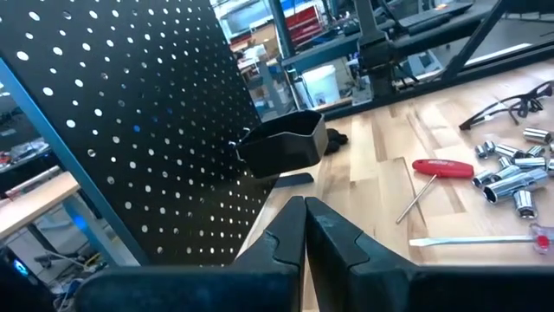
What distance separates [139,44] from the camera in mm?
279

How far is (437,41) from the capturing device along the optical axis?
1010 millimetres

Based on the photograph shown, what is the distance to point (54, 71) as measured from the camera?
0.20 m

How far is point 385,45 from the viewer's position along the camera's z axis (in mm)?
632

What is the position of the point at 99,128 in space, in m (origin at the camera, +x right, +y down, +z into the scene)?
(-0.145, -0.024, 0.224)

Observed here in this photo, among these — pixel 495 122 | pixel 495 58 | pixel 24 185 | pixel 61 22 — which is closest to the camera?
pixel 61 22

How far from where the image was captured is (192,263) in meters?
0.28

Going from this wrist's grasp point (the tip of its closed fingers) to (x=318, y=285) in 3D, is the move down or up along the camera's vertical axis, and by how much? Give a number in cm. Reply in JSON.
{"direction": "down", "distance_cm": 1.9}

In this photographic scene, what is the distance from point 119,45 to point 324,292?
27.9 cm

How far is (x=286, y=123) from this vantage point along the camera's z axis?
0.44 metres

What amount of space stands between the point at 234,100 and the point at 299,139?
0.468 ft

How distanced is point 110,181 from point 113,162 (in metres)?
0.02

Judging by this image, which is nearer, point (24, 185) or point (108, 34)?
point (108, 34)

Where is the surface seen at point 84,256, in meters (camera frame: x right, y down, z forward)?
(-1.679, 0.838, 2.387)

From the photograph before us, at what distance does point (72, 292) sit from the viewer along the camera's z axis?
1993 millimetres

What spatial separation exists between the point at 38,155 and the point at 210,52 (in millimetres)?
2601

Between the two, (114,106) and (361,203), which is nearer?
(114,106)

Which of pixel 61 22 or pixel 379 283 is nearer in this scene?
pixel 379 283

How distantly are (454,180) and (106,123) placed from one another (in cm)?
39.3

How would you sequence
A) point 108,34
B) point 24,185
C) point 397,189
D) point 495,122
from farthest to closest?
1. point 24,185
2. point 495,122
3. point 397,189
4. point 108,34

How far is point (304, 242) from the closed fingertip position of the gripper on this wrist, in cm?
3.8

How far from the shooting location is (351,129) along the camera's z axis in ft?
2.08

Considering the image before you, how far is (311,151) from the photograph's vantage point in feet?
1.12

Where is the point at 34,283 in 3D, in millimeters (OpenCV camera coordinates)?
(-1707, 870, 1933)

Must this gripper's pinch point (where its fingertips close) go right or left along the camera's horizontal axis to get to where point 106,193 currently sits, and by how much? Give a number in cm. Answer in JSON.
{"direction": "left", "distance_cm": 14.6}

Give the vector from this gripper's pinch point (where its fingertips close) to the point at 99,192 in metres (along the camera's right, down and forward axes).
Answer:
(-0.149, 0.007, 0.105)

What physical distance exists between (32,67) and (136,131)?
0.09m
